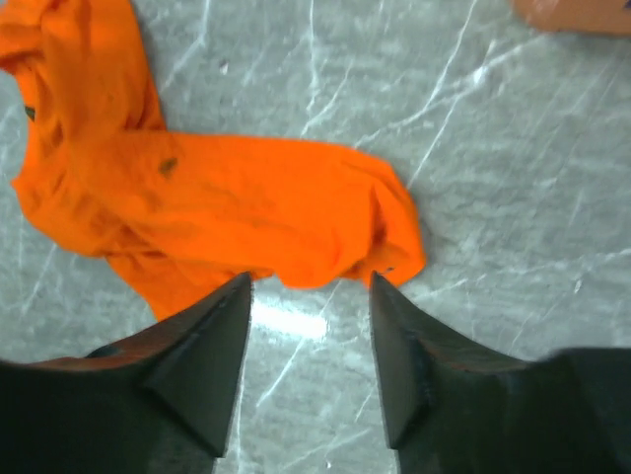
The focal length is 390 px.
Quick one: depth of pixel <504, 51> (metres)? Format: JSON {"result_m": 0.315}
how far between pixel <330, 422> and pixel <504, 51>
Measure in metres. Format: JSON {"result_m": 0.351}
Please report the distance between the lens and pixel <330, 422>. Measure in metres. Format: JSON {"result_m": 0.348}
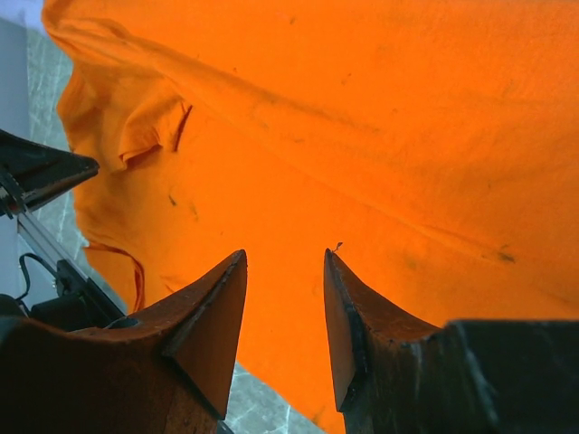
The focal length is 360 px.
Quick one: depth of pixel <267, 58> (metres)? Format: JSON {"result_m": 0.254}
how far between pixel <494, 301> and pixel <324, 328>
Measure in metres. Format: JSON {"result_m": 0.121}
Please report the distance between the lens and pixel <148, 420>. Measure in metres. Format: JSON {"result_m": 0.062}
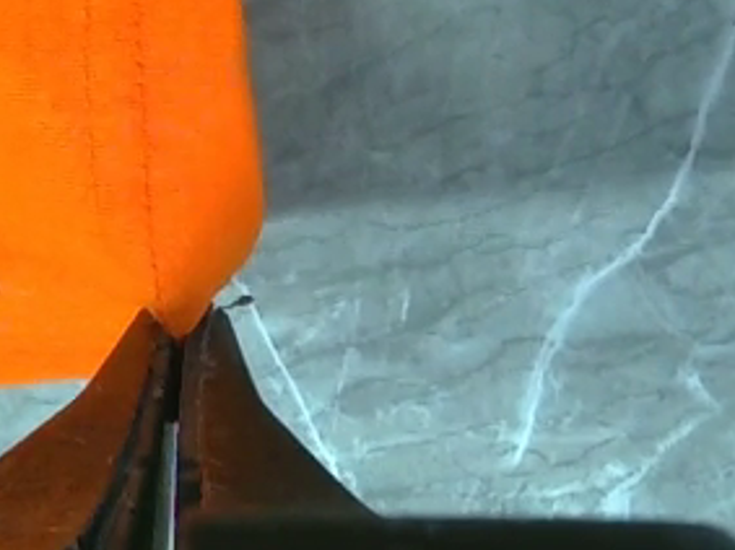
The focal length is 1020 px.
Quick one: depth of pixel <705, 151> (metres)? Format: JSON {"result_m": 0.159}
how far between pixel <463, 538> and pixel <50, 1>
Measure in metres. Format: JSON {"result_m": 0.128}
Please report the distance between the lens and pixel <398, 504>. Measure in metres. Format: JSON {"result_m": 0.210}
